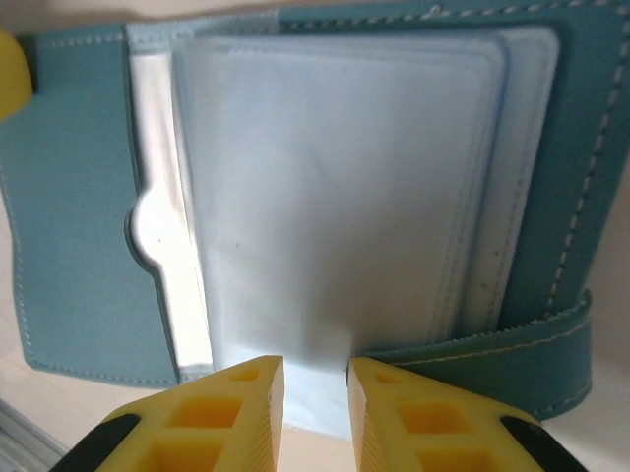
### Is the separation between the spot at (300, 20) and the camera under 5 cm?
no

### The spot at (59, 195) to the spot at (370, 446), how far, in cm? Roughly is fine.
10 cm

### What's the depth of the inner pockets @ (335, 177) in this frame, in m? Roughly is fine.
0.08 m

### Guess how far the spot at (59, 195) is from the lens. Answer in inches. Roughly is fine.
4 in

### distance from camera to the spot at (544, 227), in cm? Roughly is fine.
6 cm

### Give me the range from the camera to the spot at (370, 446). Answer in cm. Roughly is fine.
7 cm

